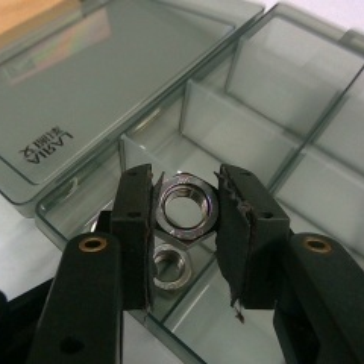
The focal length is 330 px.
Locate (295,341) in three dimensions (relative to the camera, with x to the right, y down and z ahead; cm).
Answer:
(2.2, 3.2, 6.8)

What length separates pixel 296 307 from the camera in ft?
0.229

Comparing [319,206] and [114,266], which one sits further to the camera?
[319,206]

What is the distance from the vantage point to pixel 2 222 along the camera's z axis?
0.521 feet

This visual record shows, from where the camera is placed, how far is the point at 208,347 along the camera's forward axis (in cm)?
14.0

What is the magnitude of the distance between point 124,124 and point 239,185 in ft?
0.259

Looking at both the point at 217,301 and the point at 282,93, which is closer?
the point at 217,301

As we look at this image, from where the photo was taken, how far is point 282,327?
73 millimetres

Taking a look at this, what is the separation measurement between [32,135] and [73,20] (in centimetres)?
11.3

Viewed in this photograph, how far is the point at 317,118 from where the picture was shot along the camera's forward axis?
189mm

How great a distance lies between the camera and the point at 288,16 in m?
0.211

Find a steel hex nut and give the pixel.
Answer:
(182, 206)

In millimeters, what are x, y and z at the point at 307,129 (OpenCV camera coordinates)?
(73, -31, 199)

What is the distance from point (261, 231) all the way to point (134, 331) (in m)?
0.093

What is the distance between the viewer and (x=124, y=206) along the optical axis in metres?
0.079

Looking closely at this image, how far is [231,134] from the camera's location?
17.0 centimetres

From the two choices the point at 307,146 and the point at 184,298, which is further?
the point at 307,146

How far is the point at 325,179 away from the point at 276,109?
67mm
